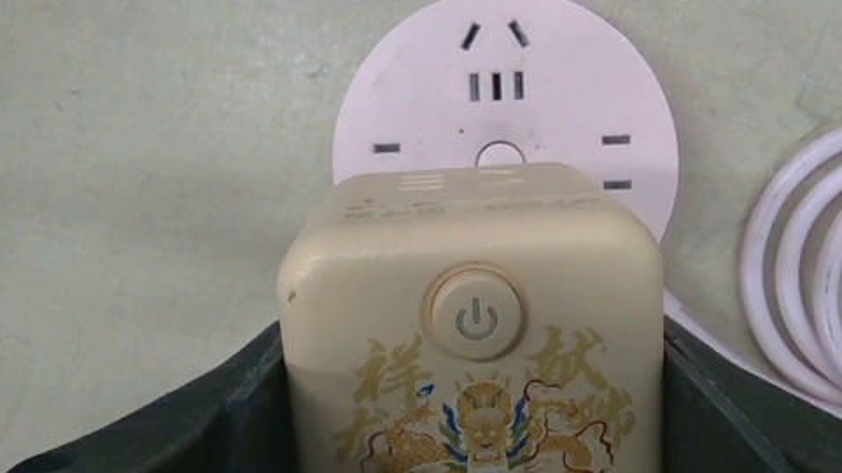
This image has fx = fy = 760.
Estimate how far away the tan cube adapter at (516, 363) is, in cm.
11.2
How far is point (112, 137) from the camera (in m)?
0.27
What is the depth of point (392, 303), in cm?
10.8
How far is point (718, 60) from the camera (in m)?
0.23
